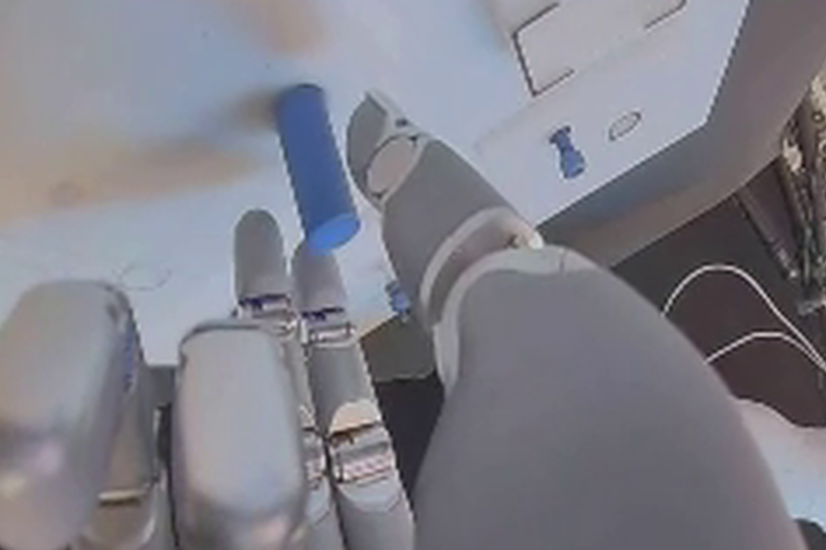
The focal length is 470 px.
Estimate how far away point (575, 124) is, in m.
0.243
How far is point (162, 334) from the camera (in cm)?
24.0
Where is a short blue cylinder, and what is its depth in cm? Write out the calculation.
Location: (302, 117)
Endpoints: (295, 90), (336, 246)
Apparent span = √((336 - 295)² + (246 - 90)²) = 161 px
Physical span ≈ 4.5 cm
Depth = focal length · physical span / apparent span = 470 · 4.5 / 161 = 13.1 cm
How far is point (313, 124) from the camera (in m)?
0.132
